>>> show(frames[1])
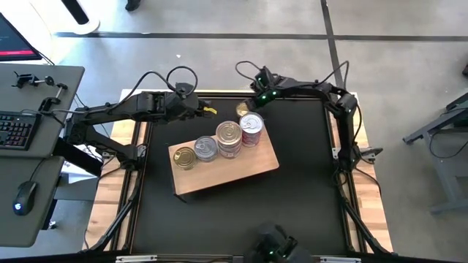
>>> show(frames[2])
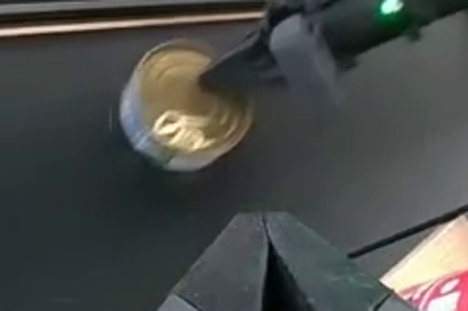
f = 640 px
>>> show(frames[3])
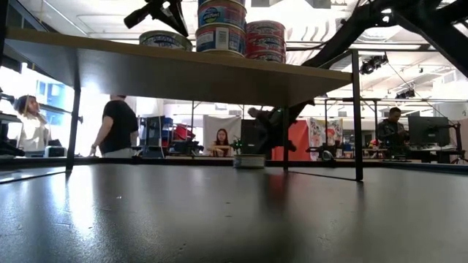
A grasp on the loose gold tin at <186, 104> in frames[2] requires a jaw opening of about 8.7cm.
